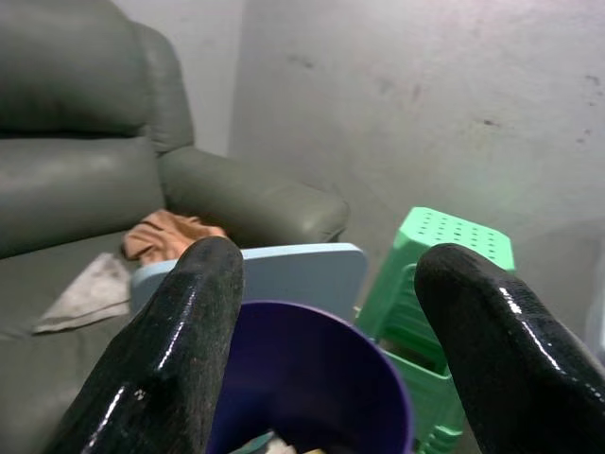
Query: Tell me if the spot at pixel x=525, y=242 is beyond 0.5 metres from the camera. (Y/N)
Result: Y
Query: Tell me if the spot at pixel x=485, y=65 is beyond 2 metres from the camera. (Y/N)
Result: N
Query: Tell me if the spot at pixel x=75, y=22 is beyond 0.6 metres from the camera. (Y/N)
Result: Y
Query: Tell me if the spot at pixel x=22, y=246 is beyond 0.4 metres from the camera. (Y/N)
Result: Y
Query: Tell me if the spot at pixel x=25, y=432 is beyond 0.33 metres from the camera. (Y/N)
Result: Y
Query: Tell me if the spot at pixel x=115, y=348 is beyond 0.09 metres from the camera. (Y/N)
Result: N
